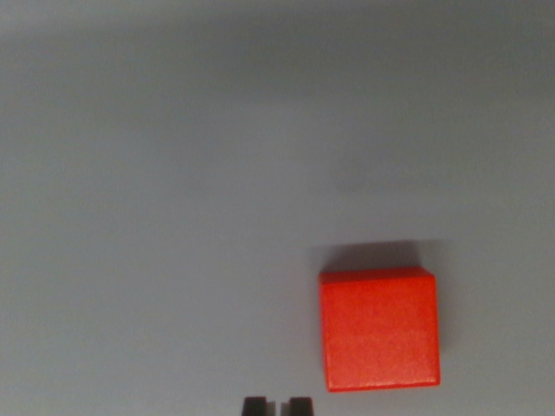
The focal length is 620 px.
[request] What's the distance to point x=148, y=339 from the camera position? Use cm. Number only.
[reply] 26
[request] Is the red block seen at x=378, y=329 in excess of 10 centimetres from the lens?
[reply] yep
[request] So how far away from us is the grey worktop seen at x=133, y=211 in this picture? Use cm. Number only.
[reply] 26
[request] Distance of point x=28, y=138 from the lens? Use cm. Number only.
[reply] 26
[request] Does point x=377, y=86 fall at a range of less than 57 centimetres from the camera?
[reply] yep
